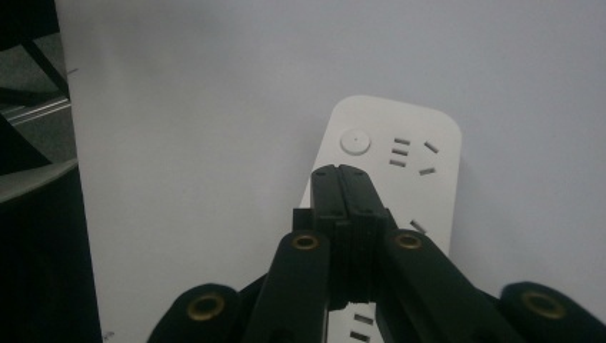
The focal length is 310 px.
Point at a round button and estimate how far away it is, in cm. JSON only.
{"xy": [355, 139], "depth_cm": 15.7}
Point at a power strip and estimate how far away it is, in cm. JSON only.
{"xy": [392, 139], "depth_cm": 15.8}
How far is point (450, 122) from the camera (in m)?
0.160
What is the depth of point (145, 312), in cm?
15.6
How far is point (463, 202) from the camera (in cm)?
17.4
